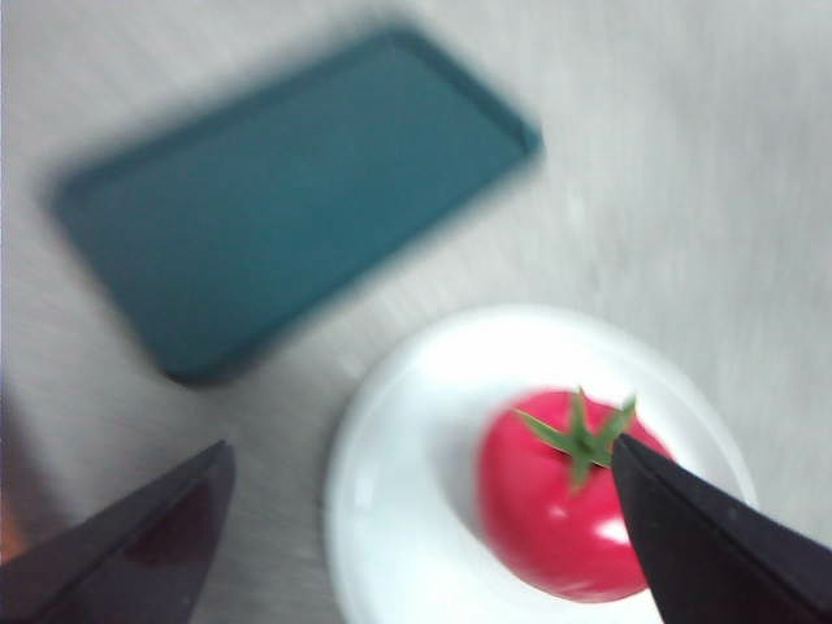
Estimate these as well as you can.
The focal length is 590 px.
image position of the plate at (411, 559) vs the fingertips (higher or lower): Lower
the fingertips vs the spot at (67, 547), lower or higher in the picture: Higher
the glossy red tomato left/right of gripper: Right
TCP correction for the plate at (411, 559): Left 0.3 inches / down 4.6 inches
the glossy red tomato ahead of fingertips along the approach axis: 2.6 inches
